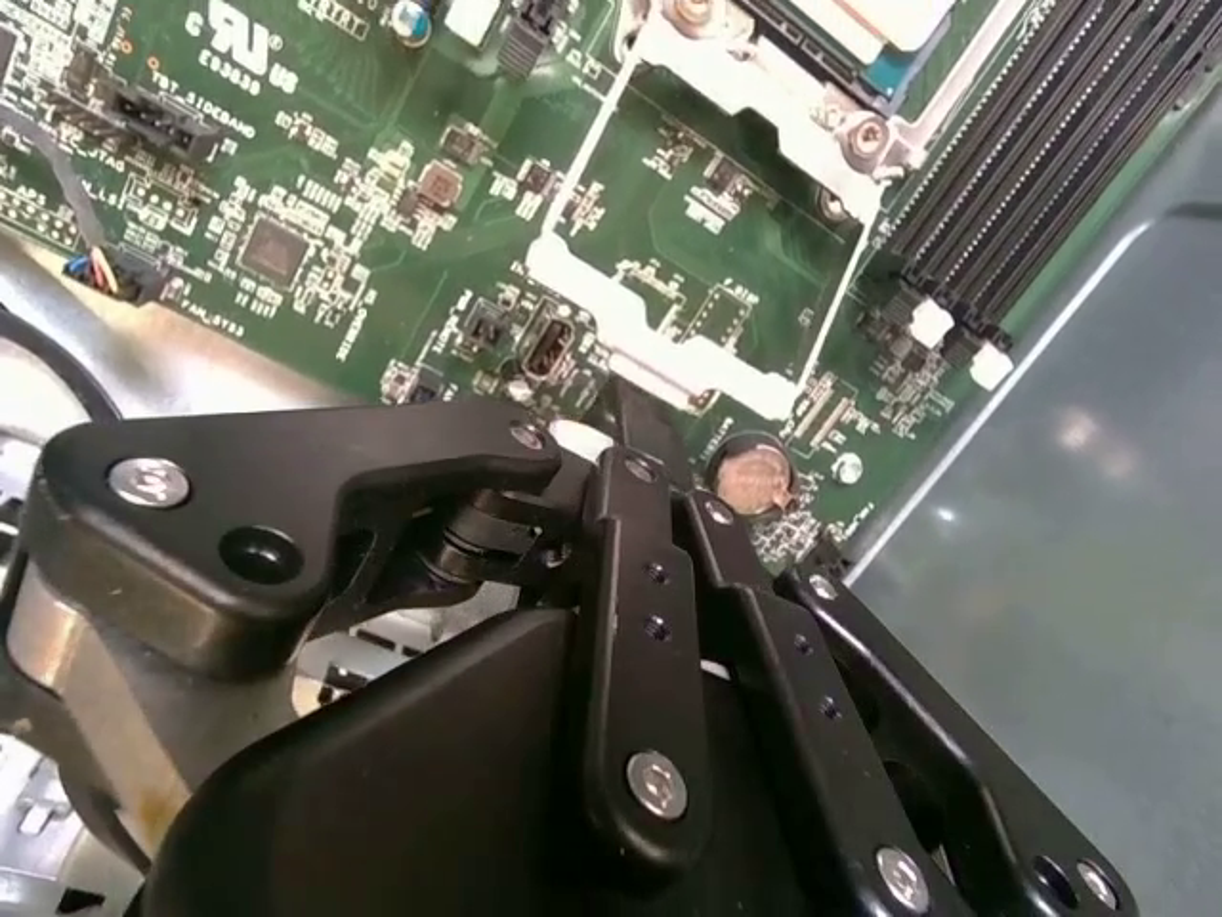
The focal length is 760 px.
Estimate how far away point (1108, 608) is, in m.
0.14
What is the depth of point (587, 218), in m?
0.16
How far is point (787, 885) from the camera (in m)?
0.07
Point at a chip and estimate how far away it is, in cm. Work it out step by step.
Location: (273, 253)
Opposite edges: (262, 275), (285, 229)
Apparent size = √((285 − 262)² + (275 − 229)²) = 51 px
Physical size ≈ 1.1 cm
Distance = focal length × physical size ÷ apparent size = 760 × 1.1 ÷ 51 = 16.4 cm
